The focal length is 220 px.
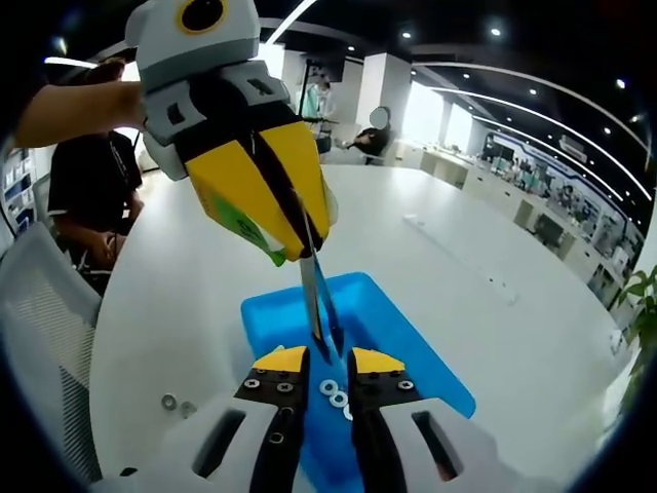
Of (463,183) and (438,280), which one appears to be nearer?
(438,280)

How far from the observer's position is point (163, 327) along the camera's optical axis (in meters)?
0.172

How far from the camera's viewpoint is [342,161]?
84.33 inches

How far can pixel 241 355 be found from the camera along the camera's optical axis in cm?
17.2

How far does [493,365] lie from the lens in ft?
0.580

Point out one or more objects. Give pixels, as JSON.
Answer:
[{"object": "tweezers", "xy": [311, 289]}]

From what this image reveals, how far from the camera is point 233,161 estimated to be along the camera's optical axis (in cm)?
6.3

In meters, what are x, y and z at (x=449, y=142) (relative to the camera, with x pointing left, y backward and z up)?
(-2.761, -4.041, 2.539)

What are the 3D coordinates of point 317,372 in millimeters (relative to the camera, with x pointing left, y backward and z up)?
(11, -170, -106)

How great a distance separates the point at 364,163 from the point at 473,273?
2071 millimetres

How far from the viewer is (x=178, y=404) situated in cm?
11.5

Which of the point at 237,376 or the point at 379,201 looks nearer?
the point at 237,376

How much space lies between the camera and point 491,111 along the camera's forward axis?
3.343 m

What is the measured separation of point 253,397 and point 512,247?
2.223ft

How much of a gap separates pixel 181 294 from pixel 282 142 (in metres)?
0.234

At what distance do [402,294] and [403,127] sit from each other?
14.565ft

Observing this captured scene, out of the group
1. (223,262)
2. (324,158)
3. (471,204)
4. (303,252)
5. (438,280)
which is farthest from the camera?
(324,158)

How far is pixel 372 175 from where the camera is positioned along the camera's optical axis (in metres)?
0.761
